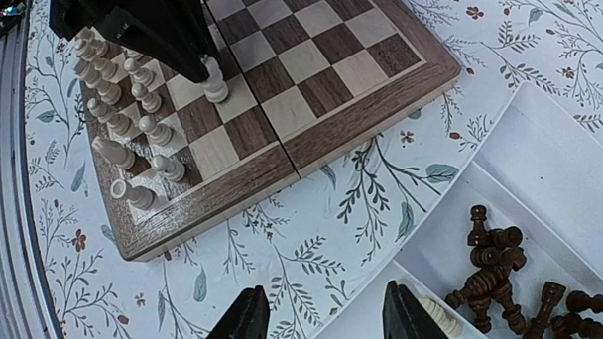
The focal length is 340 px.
Give me the fingertip distance to the board at (329,60).
[A] 373 millimetres
[B] 1572 millimetres
[C] 766 millimetres
[D] 182 millimetres
D
What is the distance that the fingertips are from the small cream wooden pawn at (140,195)?
[A] 166 millimetres
[B] 288 millimetres
A
